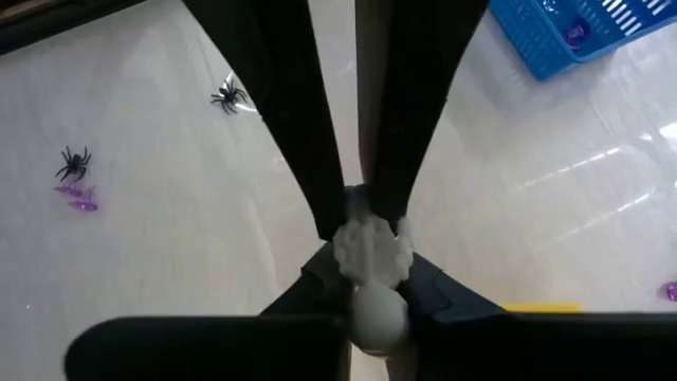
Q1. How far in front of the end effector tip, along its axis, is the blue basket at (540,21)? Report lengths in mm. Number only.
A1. 192

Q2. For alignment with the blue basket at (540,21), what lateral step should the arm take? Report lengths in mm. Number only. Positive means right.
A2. +145

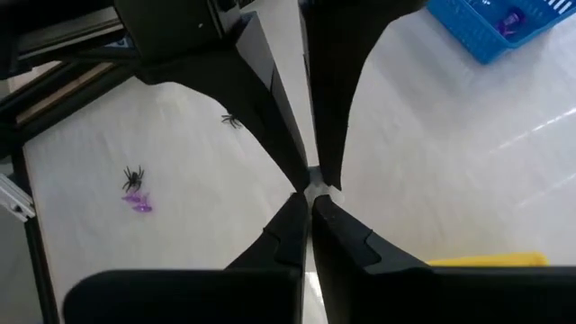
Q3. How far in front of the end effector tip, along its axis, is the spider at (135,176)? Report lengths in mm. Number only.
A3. 236

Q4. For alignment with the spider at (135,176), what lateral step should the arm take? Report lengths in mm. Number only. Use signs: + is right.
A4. -198

